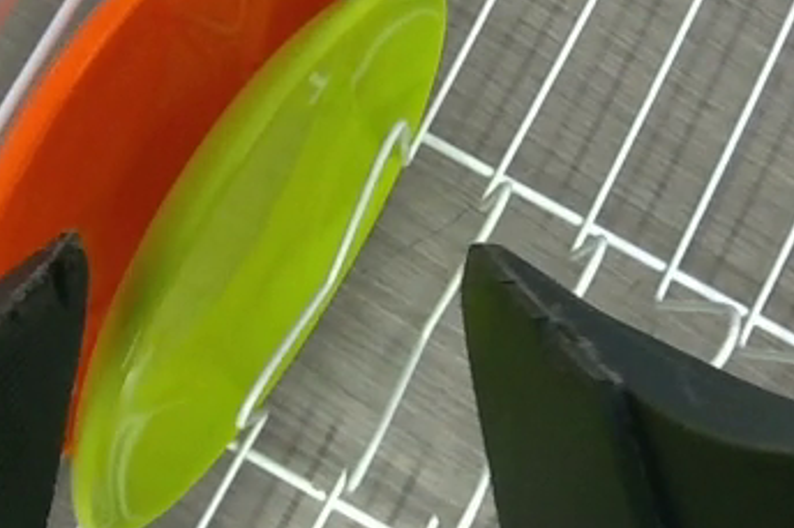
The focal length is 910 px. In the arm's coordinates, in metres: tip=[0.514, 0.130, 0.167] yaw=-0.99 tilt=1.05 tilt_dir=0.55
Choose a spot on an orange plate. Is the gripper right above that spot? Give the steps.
Orange plate: pixel (93, 155)
Where the gripper would land: (269, 273)
Offset right in the picture ≈ -0.034 m
Offset up in the picture ≈ 0.020 m
Picture right, in the arm's axes = (cos(yaw), sin(yaw)) = (cos(-0.99), sin(-0.99)) = (0.549, -0.836)
Picture up, in the arm's axes = (-sin(yaw), cos(yaw)) = (0.836, 0.549)
Move = offset right × picture right + offset up × picture up = -0.034 × (0.549, -0.836) + 0.020 × (0.836, 0.549) = (-0.002, 0.039) m
New position = tip + move = (0.514, 0.130) + (-0.002, 0.039) = (0.512, 0.169) m
Length of the move = √((-0.002)² + 0.039²) = 0.039 m
Lined up (within 0.02 m)? 0.039 ≥ 0.02, so no
